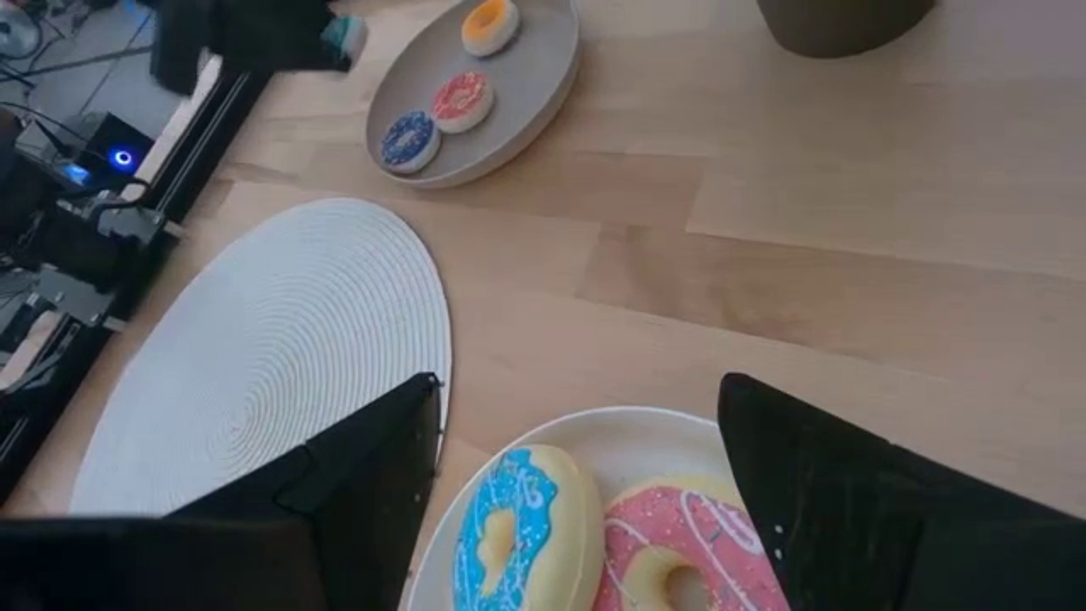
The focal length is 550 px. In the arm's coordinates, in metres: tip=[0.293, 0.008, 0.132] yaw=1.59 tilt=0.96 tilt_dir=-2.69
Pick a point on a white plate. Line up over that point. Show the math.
White plate: pixel (635, 443)
Spot straight below the gripper: (751, 495)
Gap right in the image ≈ -0.043 m
Gap up in the image ≈ 0.023 m
Image right, in the arm's axes = (cos(yaw), sin(yaw)) = (cos(1.59), sin(1.59)) = (-0.019, 1.000)
Image up, in the arm's axes = (-sin(yaw), cos(yaw)) = (-1.000, -0.019)
Move = gap right × image right + gap up × image up = -0.043 × (-0.019, 1.000) + 0.023 × (-1.000, -0.019) = (-0.022, -0.043) m
Target = tip + move = (0.293, 0.008) + (-0.022, -0.043) = (0.271, -0.035) m
Length of the move = √((-0.022)² + (-0.043)²) = 0.048 m
Lined up already (within 0.02 m)? 0.048 ≥ 0.02, so no
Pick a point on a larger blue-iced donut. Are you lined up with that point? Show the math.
Larger blue-iced donut: pixel (530, 543)
Spot straight below the gripper: (751, 495)
Gap right in the image ≈ -0.067 m
Gap up in the image ≈ -0.020 m
Image right, in the arm's axes = (cos(yaw), sin(yaw)) = (cos(1.59), sin(1.59)) = (-0.019, 1.000)
Image up, in the arm's axes = (-sin(yaw), cos(yaw)) = (-1.000, -0.019)
Move = gap right × image right + gap up × image up = -0.067 × (-0.019, 1.000) + (-0.020) × (-1.000, -0.019) = (0.021, -0.067) m
Target = tip + move = (0.293, 0.008) + (0.021, -0.067) = (0.314, -0.059) m
Length of the move = √(0.021² + (-0.067)²) = 0.070 m
Lined up (within 0.02 m)? 0.070 ≥ 0.02, so no
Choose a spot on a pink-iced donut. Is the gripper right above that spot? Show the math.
Pink-iced donut: pixel (465, 94)
Spot straight below the gripper: (751, 495)
Gap right in the image ≈ -0.148 m
Gap up in the image ≈ 0.284 m
Image right, in the arm's axes = (cos(yaw), sin(yaw)) = (cos(1.59), sin(1.59)) = (-0.019, 1.000)
Image up, in the arm's axes = (-sin(yaw), cos(yaw)) = (-1.000, -0.019)
Move = gap right × image right + gap up × image up = -0.148 × (-0.019, 1.000) + 0.284 × (-1.000, -0.019) = (-0.281, -0.153) m
Target = tip + move = (0.293, 0.008) + (-0.281, -0.153) = (0.012, -0.145) m
Length of the move = √((-0.281)² + (-0.153)²) = 0.320 m
Lined up (within 0.02 m)? 0.320 ≥ 0.02, so no
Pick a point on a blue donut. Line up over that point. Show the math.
Blue donut: pixel (409, 134)
Spot straight below the gripper: (751, 495)
Gap right in the image ≈ -0.199 m
Gap up in the image ≈ 0.270 m
Image right, in the arm's axes = (cos(yaw), sin(yaw)) = (cos(1.59), sin(1.59)) = (-0.019, 1.000)
Image up, in the arm's axes = (-sin(yaw), cos(yaw)) = (-1.000, -0.019)
Move = gap right × image right + gap up × image up = -0.199 × (-0.019, 1.000) + 0.270 × (-1.000, -0.019) = (-0.266, -0.204) m
Target = tip + move = (0.293, 0.008) + (-0.266, -0.204) = (0.027, -0.196) m
Length of the move = √((-0.266)² + (-0.204)²) = 0.335 m
Lined up already (within 0.02 m)? 0.335 ≥ 0.02, so no
